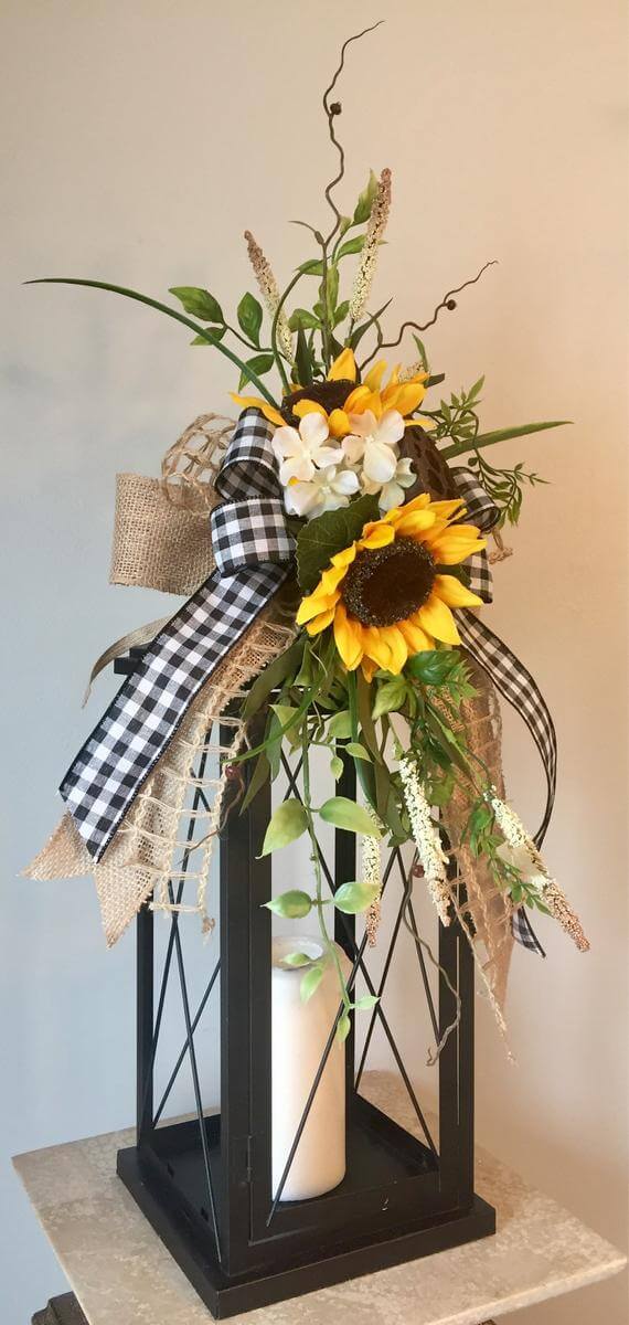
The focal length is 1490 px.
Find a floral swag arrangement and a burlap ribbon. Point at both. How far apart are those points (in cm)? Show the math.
Floral swag arrangement: at (322, 617), depth: about 78.5 cm
Burlap ribbon: at (163, 802), depth: about 82.7 cm
Gap in the image plane: about 13.4 cm
Depth gap = 82.7 - 78.5 = 4.2 cm
Total distance = sqrt(gap in the image plane^2 + depth gap^2) = sqrt(13.4^2 + 4.2^2) = 14.0 cm
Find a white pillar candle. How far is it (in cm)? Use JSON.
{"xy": [300, 1073], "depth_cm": 90.0}
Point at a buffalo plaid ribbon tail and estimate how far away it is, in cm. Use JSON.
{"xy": [508, 670], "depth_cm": 89.2}
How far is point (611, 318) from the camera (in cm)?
119.1
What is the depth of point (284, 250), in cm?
110.8
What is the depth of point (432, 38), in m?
1.139
